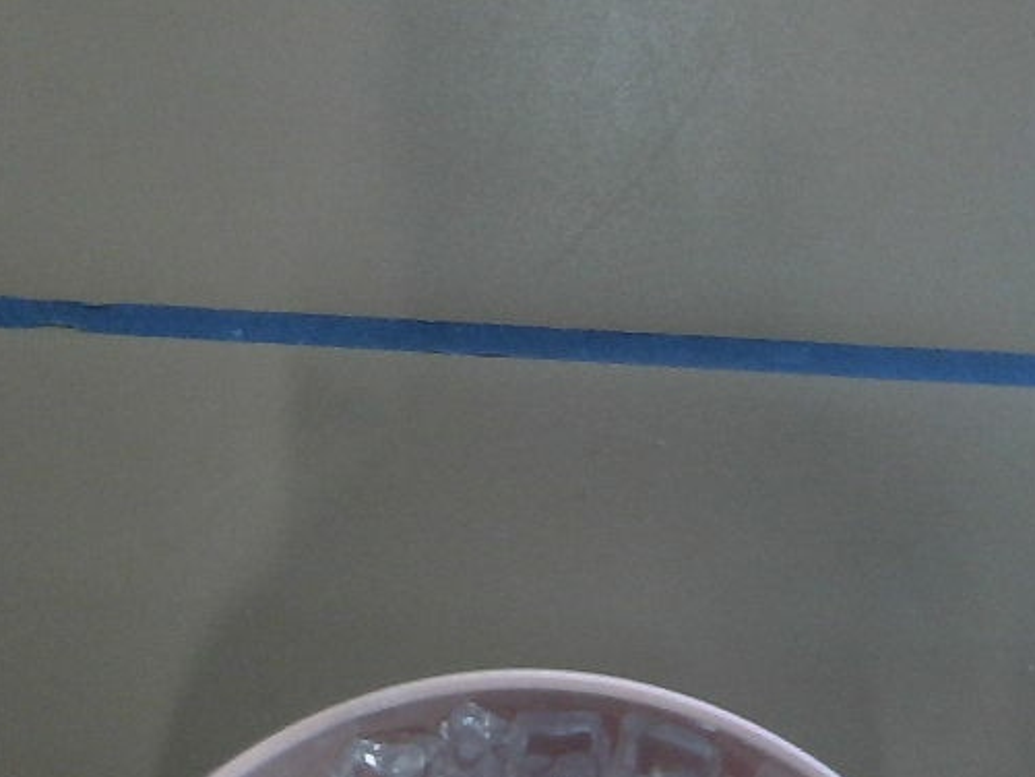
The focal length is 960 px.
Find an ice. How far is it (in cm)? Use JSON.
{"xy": [560, 747], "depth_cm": 22.7}
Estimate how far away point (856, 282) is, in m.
0.292
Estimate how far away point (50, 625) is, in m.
0.283
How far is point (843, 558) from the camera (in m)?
0.281
